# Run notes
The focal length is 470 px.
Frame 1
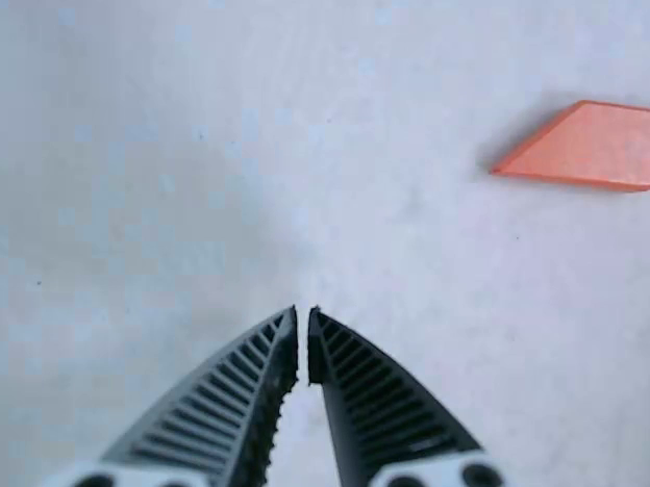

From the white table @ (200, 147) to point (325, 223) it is 4.4 centimetres.
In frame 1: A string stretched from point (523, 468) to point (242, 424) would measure 10.8 centimetres.
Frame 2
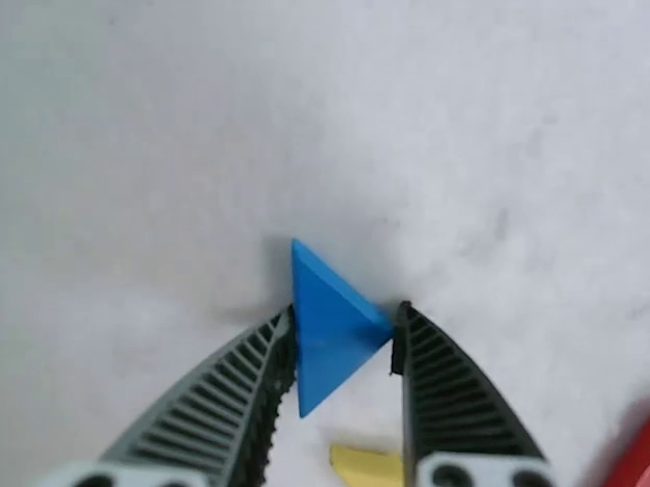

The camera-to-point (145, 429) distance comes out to 8.3 centimetres.
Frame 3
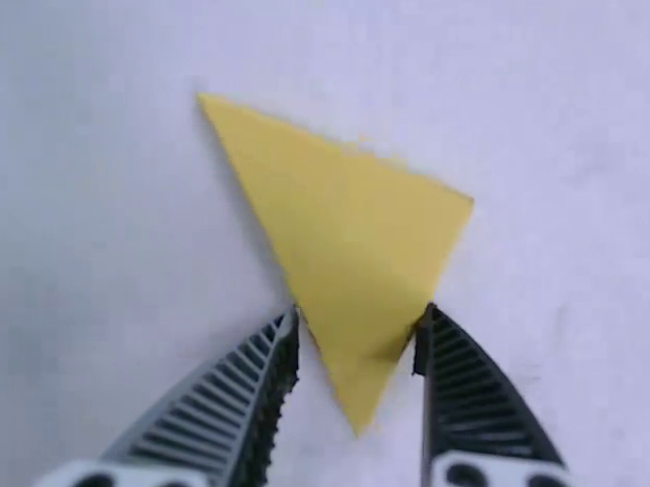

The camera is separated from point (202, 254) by 13.1 centimetres.
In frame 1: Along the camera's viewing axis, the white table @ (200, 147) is 14.1 centimetres out.
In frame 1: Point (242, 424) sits 8.5 centimetres from the camera.
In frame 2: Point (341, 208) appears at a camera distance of 11.0 centimetres.
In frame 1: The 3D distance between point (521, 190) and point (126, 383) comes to 13.4 centimetres.
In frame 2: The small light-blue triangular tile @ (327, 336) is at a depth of 11.2 centimetres.
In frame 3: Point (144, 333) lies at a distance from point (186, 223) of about 3.6 centimetres.
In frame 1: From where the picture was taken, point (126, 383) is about 14.2 centimetres away.
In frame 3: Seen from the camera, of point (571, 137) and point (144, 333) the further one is point (144, 333).
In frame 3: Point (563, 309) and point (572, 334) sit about 0.7 centimetres from each other.
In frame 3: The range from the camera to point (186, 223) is 12.9 centimetres.
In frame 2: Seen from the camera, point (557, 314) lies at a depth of 11.9 centimetres.
